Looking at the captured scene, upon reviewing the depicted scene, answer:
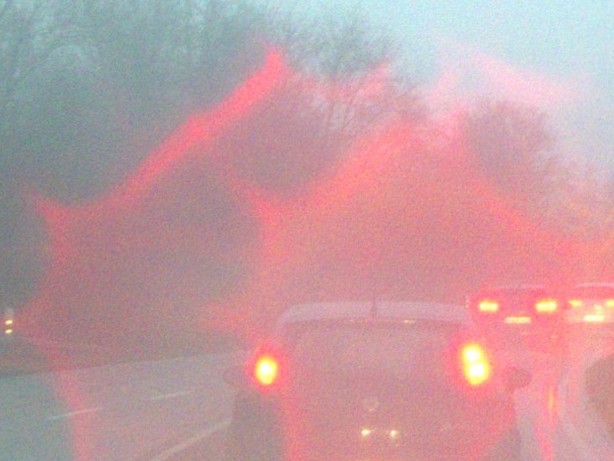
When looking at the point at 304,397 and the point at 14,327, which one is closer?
the point at 304,397

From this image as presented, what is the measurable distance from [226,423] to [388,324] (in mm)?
1106

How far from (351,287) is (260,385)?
0.73 m

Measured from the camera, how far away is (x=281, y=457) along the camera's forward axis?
610 inches

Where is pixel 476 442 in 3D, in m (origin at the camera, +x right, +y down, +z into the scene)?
(0.88, 1.09, 15.44)

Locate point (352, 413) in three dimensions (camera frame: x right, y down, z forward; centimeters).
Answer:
(23, 93, 1542)

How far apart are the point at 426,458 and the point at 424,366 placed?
0.47m

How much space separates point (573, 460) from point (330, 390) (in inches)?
51.4

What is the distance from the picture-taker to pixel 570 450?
1526 centimetres

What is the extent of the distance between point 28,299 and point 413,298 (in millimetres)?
37756

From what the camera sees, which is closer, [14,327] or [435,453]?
[435,453]

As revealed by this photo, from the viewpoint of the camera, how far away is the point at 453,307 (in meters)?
15.8

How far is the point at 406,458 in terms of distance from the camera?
15464 mm

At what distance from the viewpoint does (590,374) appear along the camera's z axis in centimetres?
5736

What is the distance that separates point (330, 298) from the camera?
15635 mm

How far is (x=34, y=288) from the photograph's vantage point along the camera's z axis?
5300cm

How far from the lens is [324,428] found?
1548cm

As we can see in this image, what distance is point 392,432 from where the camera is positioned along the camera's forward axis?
608 inches

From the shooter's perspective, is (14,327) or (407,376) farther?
(14,327)

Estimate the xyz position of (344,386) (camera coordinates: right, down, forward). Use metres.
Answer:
(0.19, 0.79, 15.41)

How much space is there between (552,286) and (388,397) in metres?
42.2
